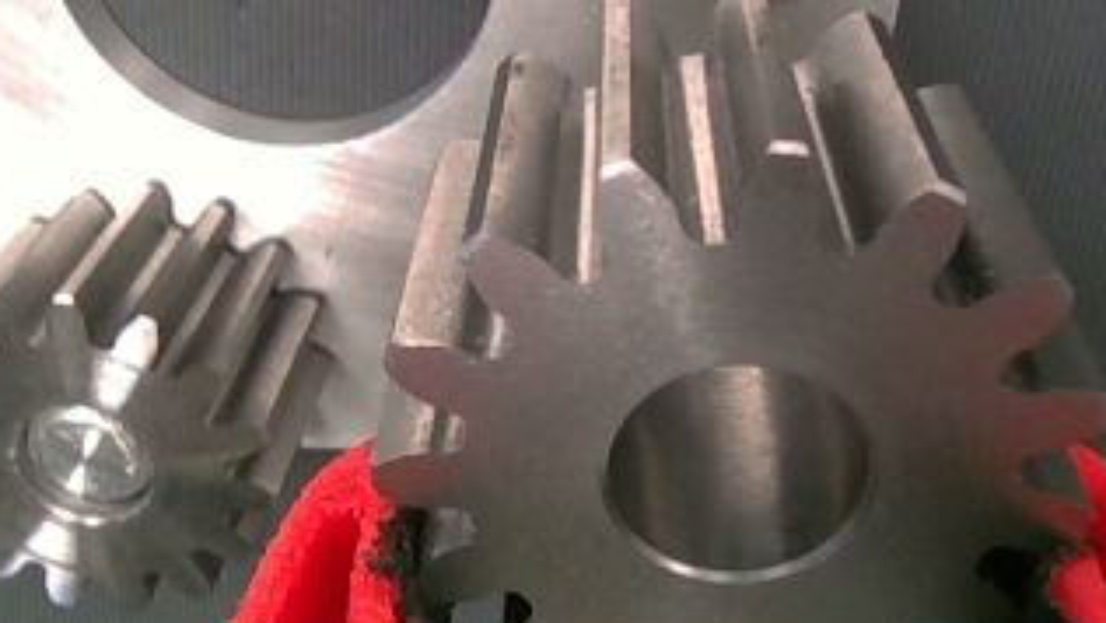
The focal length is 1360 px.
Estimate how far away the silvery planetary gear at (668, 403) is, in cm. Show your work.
Actual size ≈ 3.8 cm
Opposite edges: (427, 577), (962, 194)
Size in pixels = √((962 − 427)² + (577 − 194)²) = 658 px
Depth = focal length × actual size / size in pixels = 1360 × 3.8 / 658 = 7.9 cm
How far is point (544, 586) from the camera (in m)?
0.08
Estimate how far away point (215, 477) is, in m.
0.14
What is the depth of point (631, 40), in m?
0.09
